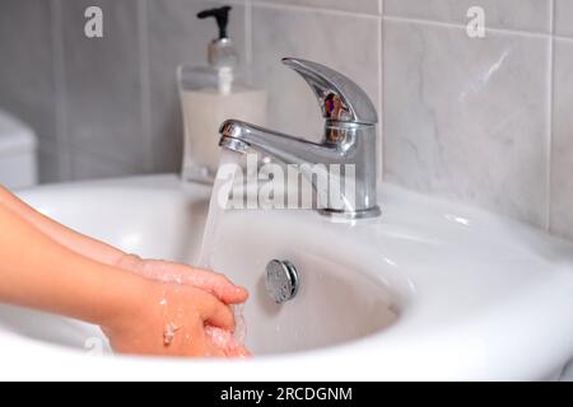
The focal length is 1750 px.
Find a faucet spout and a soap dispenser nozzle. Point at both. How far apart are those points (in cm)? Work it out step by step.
Faucet spout: pixel (329, 153), depth: about 138.6 cm
Soap dispenser nozzle: pixel (222, 48), depth: about 154.5 cm
Gap across the image: about 13.3 cm
Depth gap = 154.5 - 138.6 = 15.9 cm
Straight-line distance = sqrt(gap across the image^2 + depth gap^2) = sqrt(13.3^2 + 15.9^2) = 20.7 cm
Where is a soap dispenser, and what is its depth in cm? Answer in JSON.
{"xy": [214, 101], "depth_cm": 154.2}
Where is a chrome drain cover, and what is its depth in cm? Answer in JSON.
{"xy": [282, 280], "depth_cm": 139.1}
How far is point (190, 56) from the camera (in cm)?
168.3
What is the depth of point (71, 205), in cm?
152.7
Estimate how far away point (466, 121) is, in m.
1.378
